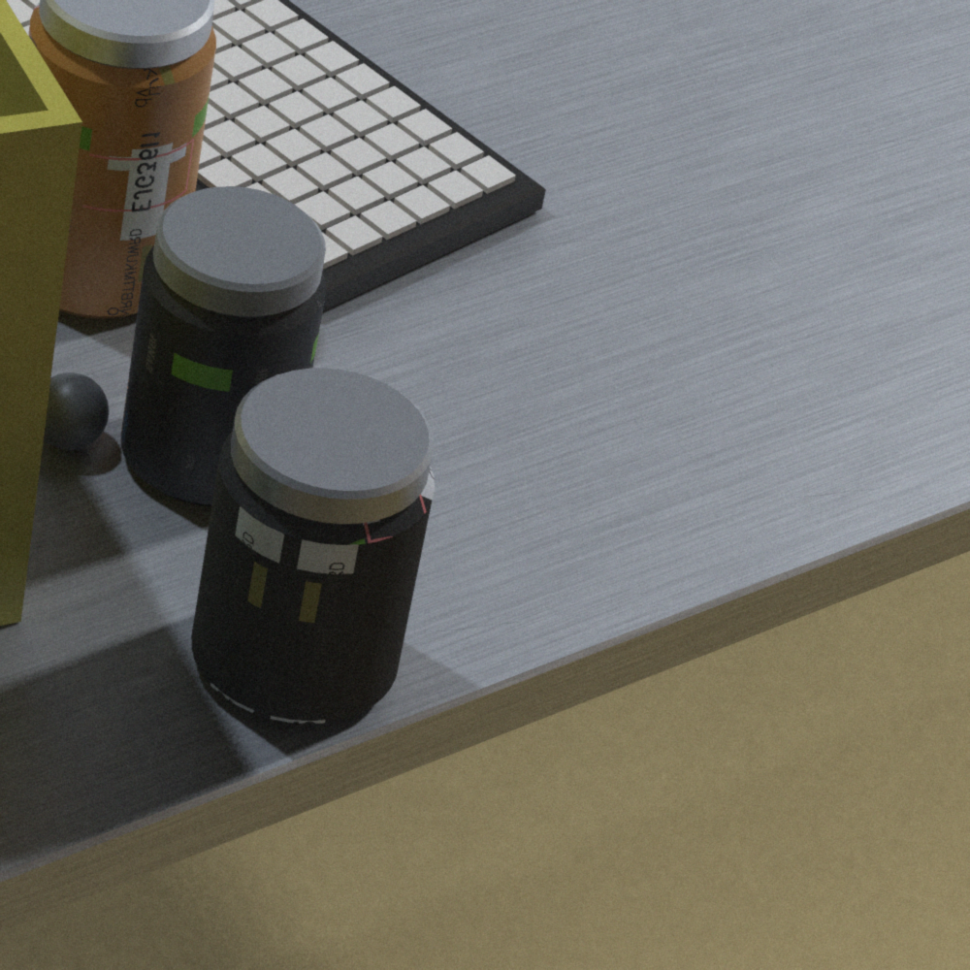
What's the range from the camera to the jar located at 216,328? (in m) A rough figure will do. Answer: 1.5
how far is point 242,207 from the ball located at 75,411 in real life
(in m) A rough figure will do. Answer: 0.1
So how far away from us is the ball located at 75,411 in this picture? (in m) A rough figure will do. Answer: 1.6
